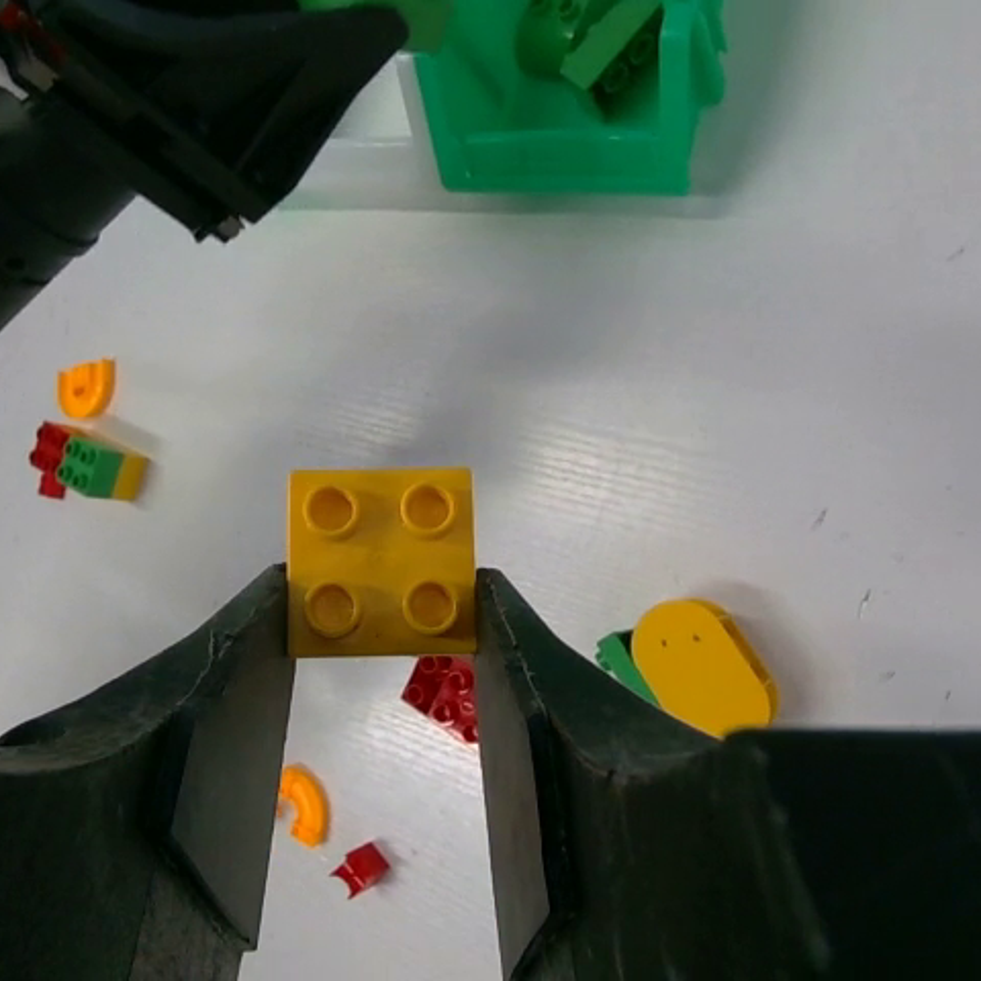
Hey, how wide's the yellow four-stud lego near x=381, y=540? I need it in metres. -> Close to 0.031 metres.
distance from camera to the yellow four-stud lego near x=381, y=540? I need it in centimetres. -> Its depth is about 13.5 centimetres.
